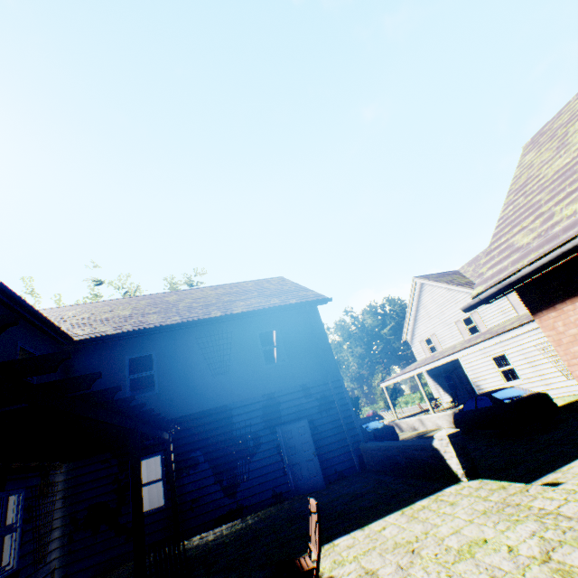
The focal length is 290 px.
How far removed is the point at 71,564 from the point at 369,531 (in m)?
8.54

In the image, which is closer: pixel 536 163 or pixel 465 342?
pixel 536 163

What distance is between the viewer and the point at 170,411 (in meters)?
10.3

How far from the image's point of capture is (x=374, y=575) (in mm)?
3994

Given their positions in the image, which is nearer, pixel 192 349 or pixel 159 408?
pixel 159 408

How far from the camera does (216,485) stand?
9.55 meters

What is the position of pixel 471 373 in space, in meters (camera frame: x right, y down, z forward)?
(11.11, 5.13, 17.56)

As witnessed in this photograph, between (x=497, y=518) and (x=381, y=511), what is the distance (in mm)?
2452

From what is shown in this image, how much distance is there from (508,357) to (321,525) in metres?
14.1

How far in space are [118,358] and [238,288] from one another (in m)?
7.79

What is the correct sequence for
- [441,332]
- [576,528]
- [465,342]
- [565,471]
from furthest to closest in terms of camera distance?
[441,332], [465,342], [565,471], [576,528]

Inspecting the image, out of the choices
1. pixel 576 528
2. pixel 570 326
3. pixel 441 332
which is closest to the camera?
pixel 576 528

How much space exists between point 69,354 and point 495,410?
1453 centimetres

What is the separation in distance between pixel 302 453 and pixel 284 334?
4577 millimetres

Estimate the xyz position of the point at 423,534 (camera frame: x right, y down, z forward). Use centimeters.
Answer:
(218, 399, 471)

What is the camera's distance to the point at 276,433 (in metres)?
10.7

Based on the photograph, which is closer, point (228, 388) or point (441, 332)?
point (228, 388)

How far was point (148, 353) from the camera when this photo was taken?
11.0 meters

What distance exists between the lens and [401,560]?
4.16m

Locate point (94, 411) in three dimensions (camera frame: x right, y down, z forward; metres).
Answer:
(-2.57, 1.61, 3.81)

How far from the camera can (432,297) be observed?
26109mm

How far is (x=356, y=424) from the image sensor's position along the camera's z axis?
11438mm

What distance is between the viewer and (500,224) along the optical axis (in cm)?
654
